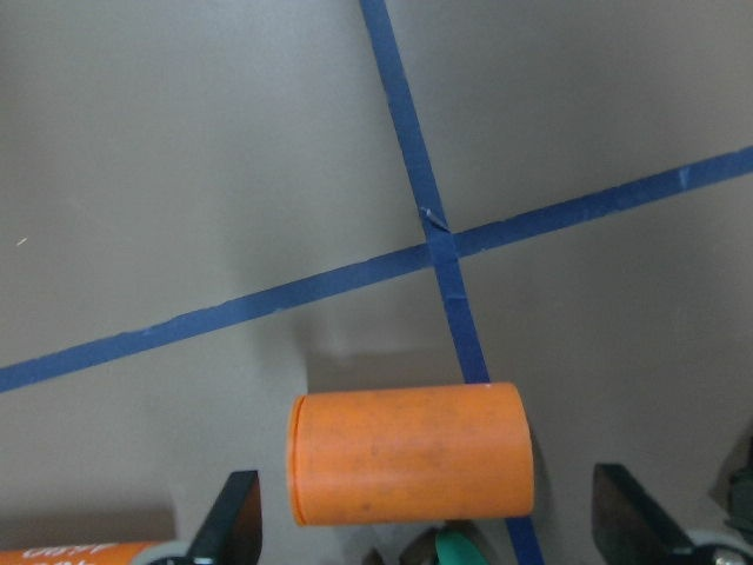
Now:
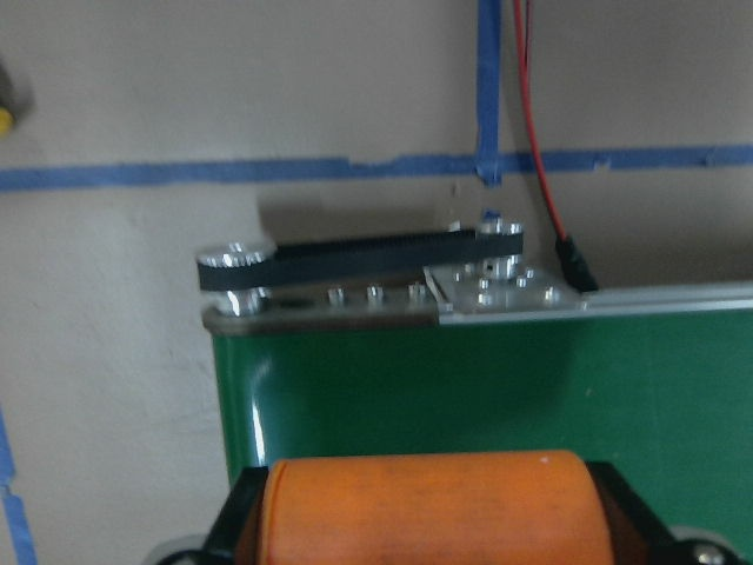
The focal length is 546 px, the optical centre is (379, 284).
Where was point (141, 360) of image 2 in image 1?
out of view
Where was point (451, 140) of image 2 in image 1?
out of view
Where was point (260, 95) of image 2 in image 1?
out of view
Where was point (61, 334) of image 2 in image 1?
out of view
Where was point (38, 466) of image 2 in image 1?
out of view
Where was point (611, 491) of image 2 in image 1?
on the gripper
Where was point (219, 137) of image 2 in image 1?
out of view
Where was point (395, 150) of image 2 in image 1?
out of view
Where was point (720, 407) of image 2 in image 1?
out of view
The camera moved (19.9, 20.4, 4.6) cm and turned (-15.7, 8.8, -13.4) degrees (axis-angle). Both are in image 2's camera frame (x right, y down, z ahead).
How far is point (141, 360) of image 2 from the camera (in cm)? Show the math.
Match in image 1: out of view, so can't triangulate
Depth ≈ 26.2 cm
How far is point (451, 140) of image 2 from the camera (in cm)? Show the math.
Match in image 1: out of view, so can't triangulate
Depth ≈ 24.3 cm
